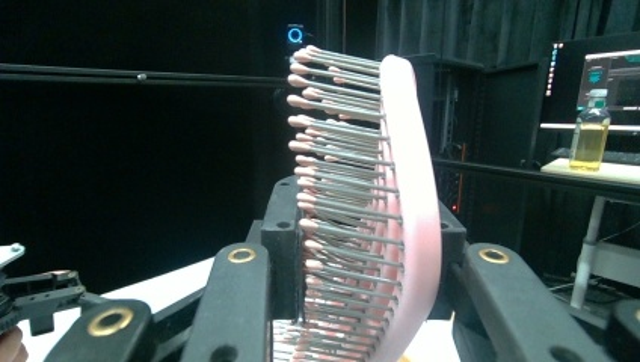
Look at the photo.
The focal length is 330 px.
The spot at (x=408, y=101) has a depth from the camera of 78 millimetres.
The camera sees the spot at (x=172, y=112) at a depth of 1139 millimetres.
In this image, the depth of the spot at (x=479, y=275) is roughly 67 millimetres.
